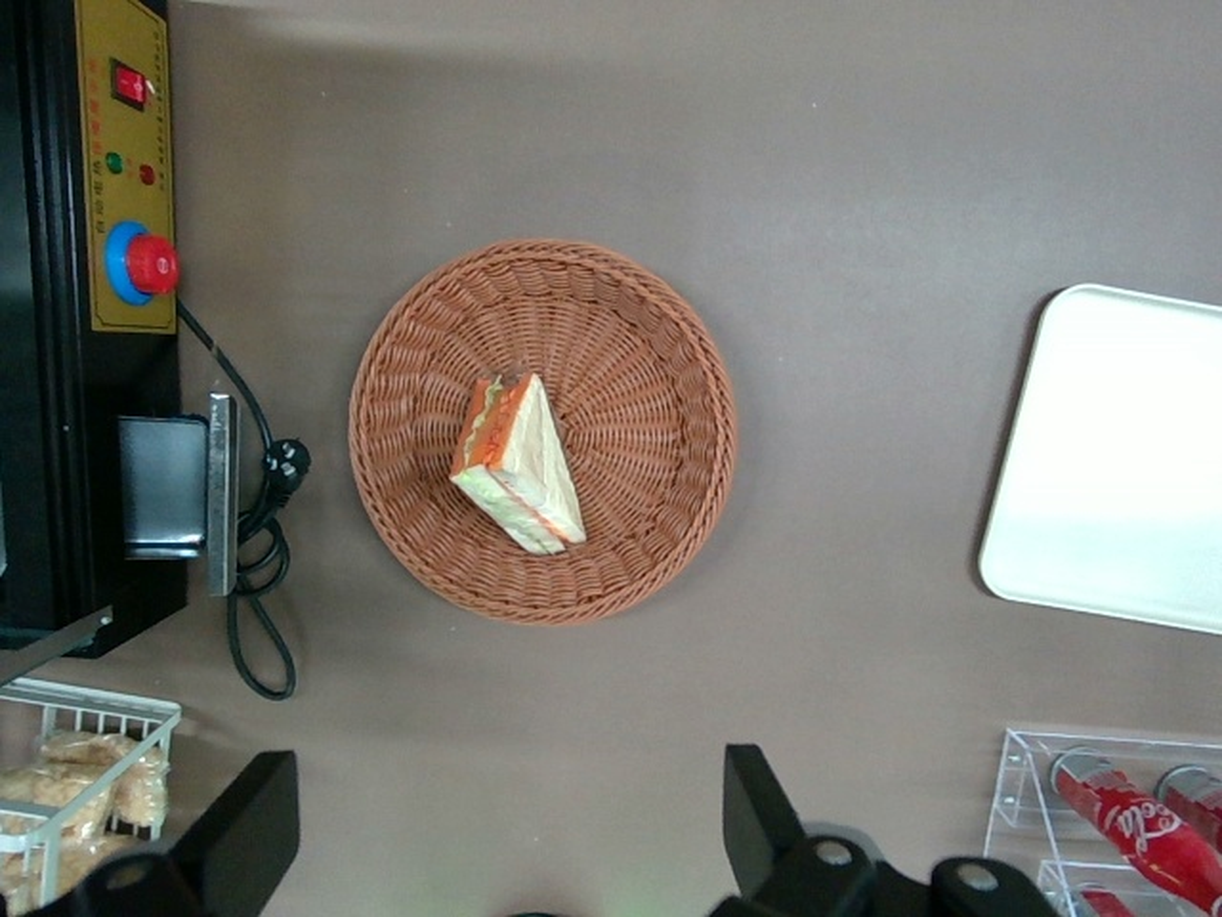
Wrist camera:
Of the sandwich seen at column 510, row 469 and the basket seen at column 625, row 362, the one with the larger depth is the basket.
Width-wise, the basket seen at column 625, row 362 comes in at 28.9 cm.
